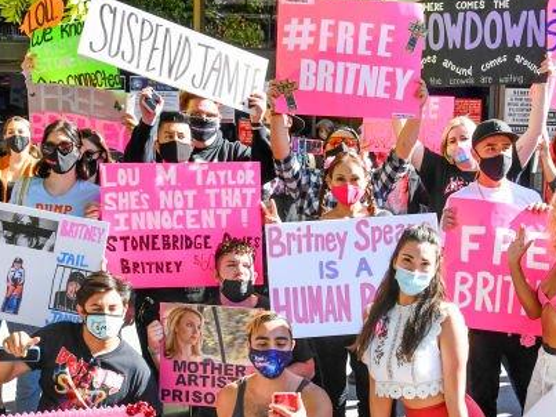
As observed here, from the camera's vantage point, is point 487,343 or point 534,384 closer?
point 534,384

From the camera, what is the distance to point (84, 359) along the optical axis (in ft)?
15.8

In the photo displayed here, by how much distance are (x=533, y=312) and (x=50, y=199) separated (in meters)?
2.82

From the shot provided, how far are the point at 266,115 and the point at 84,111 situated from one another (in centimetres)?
230

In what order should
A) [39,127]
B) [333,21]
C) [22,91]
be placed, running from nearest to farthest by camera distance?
[333,21] → [39,127] → [22,91]

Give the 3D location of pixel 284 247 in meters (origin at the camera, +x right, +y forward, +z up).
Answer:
(0.04, 5.15, -0.21)

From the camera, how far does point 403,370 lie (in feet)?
13.3

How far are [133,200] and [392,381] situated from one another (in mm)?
2028

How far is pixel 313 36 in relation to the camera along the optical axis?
20.1 ft

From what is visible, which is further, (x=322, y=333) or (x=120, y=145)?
(x=120, y=145)

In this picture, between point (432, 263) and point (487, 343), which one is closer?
point (432, 263)

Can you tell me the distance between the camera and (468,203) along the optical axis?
5.17 meters

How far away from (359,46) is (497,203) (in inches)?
59.1

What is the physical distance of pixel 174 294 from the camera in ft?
19.1

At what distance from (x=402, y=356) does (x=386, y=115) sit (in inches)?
91.6

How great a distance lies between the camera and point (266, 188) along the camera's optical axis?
576 cm

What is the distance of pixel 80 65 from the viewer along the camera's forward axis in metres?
6.84

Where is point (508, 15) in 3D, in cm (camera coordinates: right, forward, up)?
(157, 658, 130)

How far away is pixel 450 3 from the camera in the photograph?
21.9 feet

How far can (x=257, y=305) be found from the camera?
5308mm

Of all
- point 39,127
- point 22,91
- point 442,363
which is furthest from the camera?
point 22,91

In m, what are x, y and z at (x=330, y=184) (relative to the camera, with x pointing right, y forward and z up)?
(0.29, 5.38, 0.13)

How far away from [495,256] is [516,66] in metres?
1.92
